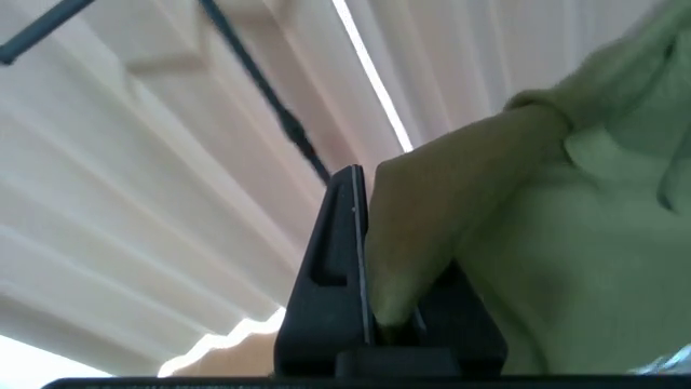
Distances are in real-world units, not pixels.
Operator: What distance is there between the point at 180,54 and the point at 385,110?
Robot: ~415 millimeters
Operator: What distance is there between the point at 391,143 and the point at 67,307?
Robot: ~1105 millimeters
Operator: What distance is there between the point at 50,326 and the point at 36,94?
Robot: ~831 millimeters
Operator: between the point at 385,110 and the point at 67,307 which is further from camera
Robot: the point at 67,307
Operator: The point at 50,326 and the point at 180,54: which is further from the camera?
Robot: the point at 50,326
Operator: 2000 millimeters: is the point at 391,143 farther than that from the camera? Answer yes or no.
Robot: no
